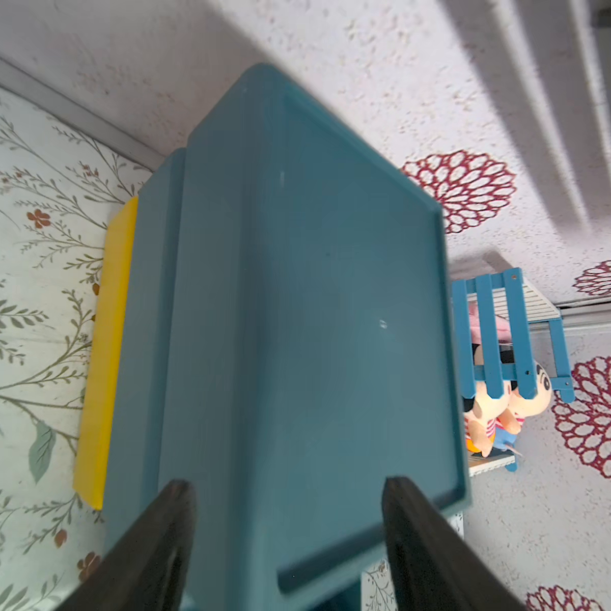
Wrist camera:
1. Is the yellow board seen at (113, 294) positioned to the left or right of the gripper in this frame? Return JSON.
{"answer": "left"}
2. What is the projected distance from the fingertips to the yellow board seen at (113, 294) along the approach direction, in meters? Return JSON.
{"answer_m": 0.161}
